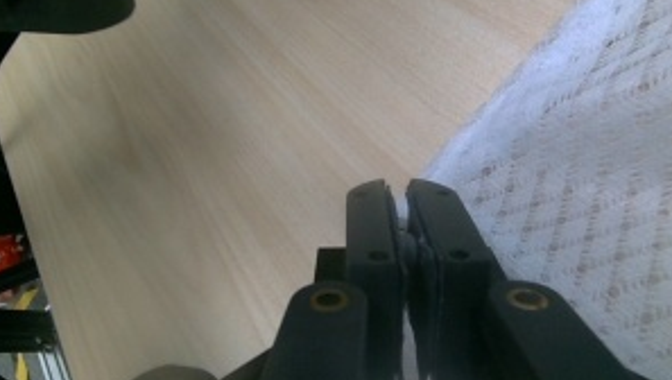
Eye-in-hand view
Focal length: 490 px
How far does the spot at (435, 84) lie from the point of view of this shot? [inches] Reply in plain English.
Estimated at 5.4 inches.
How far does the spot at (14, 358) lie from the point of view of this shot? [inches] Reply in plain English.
Estimated at 52.4 inches.
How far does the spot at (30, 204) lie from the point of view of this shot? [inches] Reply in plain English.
Estimated at 9.9 inches.
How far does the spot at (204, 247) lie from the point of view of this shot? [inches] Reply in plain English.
Estimated at 6.8 inches.
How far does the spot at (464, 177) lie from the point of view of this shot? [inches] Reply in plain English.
Estimated at 4.9 inches.
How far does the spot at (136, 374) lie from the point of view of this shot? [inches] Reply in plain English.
Estimated at 6.9 inches.
